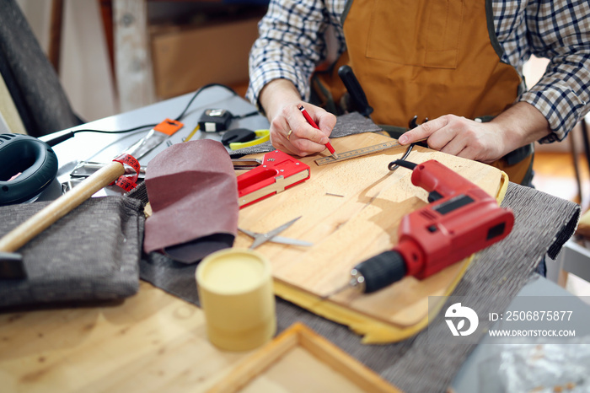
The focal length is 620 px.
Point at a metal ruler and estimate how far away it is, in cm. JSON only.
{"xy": [357, 153], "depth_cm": 116.2}
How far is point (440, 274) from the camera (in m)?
0.871
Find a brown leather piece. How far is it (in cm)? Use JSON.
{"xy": [191, 201], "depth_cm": 97.9}
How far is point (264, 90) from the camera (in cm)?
143.5
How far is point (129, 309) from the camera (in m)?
0.885
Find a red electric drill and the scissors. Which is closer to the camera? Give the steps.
Red electric drill: pixel (437, 228), depth ~ 85.6 cm
Scissors: pixel (274, 237), depth ~ 95.0 cm
Comparison: 85.6 < 95.0
Closer to the camera: red electric drill
